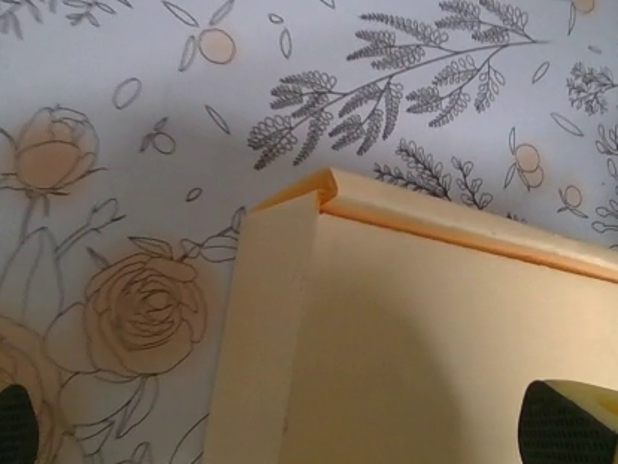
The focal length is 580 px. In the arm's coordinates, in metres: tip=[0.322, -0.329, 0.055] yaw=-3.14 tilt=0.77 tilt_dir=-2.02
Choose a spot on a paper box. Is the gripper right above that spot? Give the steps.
Paper box: pixel (397, 315)
Spot straight below the gripper: (276, 410)
Error right in the image ≈ 0.021 m
Error up in the image ≈ 0.015 m
Image right, in the arm's axes = (cos(yaw), sin(yaw)) = (cos(-3.14), sin(-3.14)) = (-1.000, -0.002)
Image up, in the arm's axes = (-sin(yaw), cos(yaw)) = (0.002, -1.000)
Move = error right × image right + error up × image up = 0.021 × (-1.000, -0.002) + 0.015 × (0.002, -1.000) = (-0.021, -0.015) m
Goal = tip + move = (0.322, -0.329) + (-0.021, -0.015) = (0.301, -0.344) m
Length of the move = √((-0.021)² + (-0.015)²) = 0.026 m
Lined up (within 0.02 m)? 0.026 ≥ 0.02, so no
